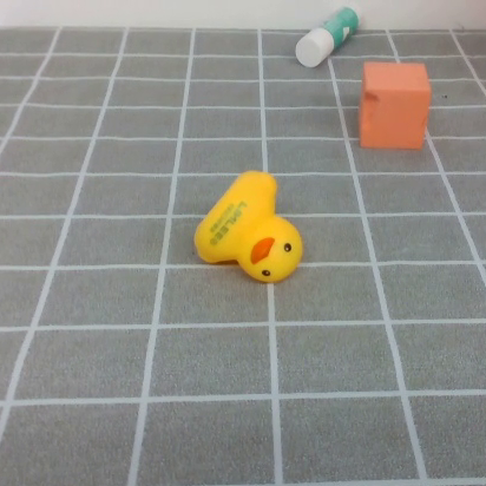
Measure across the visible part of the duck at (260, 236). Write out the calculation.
True size ≈ 4.4 cm
Edge pixels: (217, 202), (298, 266)
Size in the image = √((298 - 217)² + (266 - 202)²) = 103 px
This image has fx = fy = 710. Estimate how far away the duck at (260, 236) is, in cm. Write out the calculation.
Distance = focal length · true size / size in the image = 710 · 4.4 / 103 = 30.3 cm
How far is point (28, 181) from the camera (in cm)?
38.3
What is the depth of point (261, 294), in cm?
31.4
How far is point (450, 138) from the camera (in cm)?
43.0
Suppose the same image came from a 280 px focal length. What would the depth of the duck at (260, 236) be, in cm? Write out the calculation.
Distance = focal length · true size / size in the image = 280 · 4.4 / 103 = 12.0 cm
